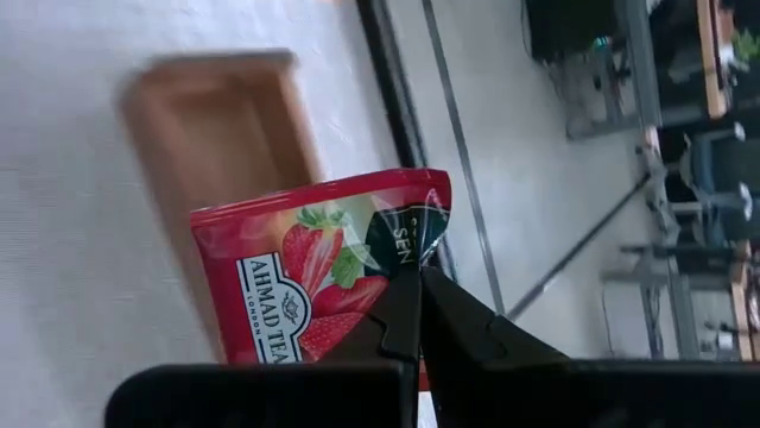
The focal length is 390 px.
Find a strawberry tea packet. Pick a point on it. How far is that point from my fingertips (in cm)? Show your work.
Where the fingertips would meet: at (422, 281), depth ≈ 10.9 cm
Strawberry tea packet: at (306, 247), depth ≈ 11.2 cm
Ahead = object depth - fingertip depth = 11.2 - 10.9 = 0.3 cm
Right of the fingertips ≈ -3.3 cm
Down from the fingertips ≈ -0.9 cm
Distance = √(ahead² + right² + down²) = √(0.3² + (-3.3)² + (-0.9)²) = 3.4 cm
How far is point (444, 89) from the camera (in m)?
1.672
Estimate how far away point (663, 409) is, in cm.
3.6
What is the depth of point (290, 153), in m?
0.235
